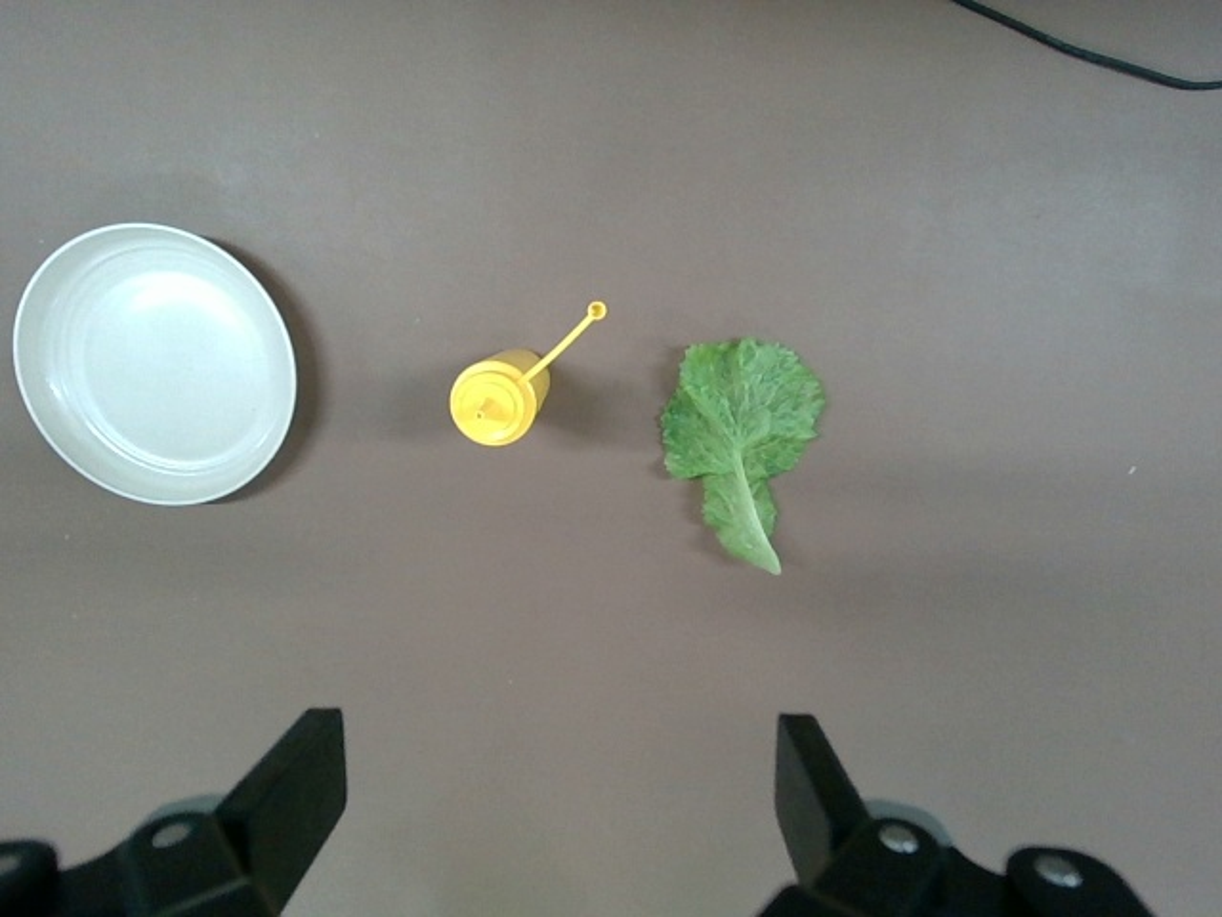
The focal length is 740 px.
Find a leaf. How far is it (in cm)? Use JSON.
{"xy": [739, 415], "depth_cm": 53.3}
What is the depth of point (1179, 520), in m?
0.572
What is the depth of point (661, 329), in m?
0.541
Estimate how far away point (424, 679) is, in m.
0.597
